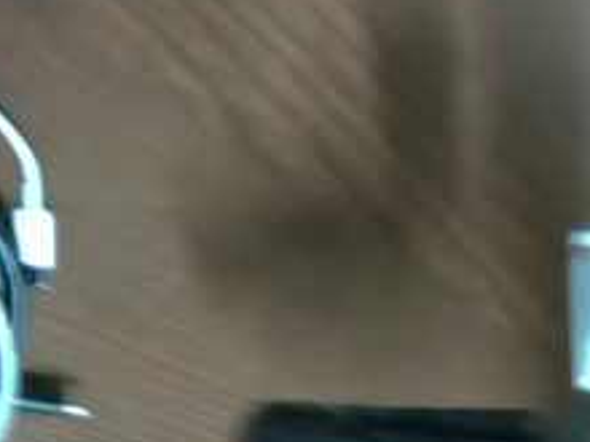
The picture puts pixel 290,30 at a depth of 347 millimetres.
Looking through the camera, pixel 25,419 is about 299 millimetres away.
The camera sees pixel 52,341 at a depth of 303 millimetres.
